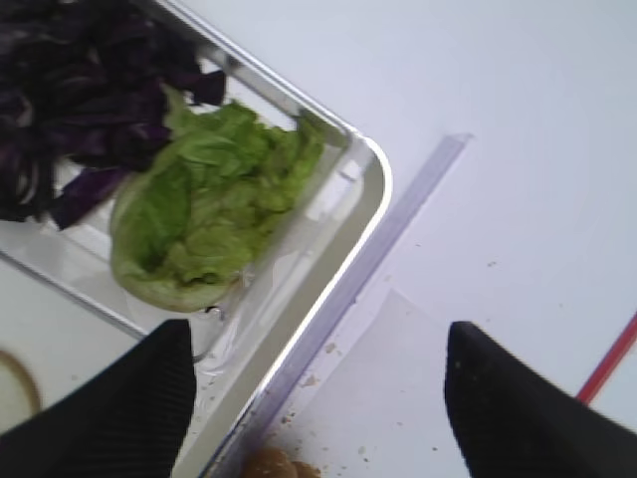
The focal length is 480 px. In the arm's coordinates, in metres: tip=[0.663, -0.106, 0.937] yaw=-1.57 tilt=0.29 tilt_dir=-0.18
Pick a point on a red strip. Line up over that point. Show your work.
Red strip: at (607, 367)
Where the gripper would land: (303, 254)
Error right in the picture ≈ 0.194 m
Error up in the picture ≈ -0.074 m
Picture right, in the arm's axes = (cos(yaw), sin(yaw)) = (cos(-1.57), sin(-1.57)) = (0.001, -1.000)
Picture up, in the arm's axes = (-sin(yaw), cos(yaw)) = (1.000, 0.001)
Move = error right × picture right + error up × picture up = 0.194 × (0.001, -1.000) + (-0.074) × (1.000, 0.001) = (-0.074, -0.194) m
Target = tip + move = (0.663, -0.106) + (-0.074, -0.194) = (0.589, -0.300) m
Length of the move = √((-0.074)² + (-0.194)²) = 0.208 m
Lined up before moving (within 0.02 m)? 0.208 ≥ 0.02, so no
